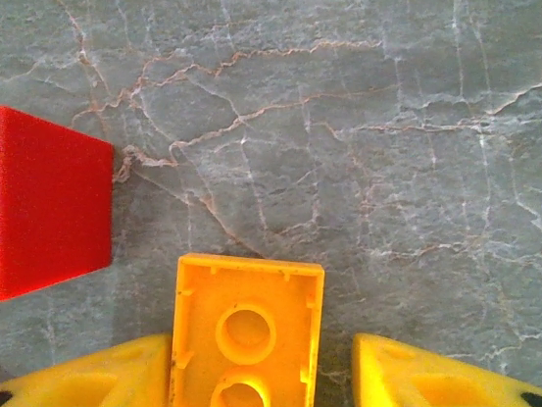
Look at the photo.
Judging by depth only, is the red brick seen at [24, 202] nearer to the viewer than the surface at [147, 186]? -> Yes
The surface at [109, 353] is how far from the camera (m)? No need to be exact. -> Around 0.08m
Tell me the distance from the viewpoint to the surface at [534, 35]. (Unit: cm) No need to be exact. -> Around 9cm
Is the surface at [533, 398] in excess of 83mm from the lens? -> No
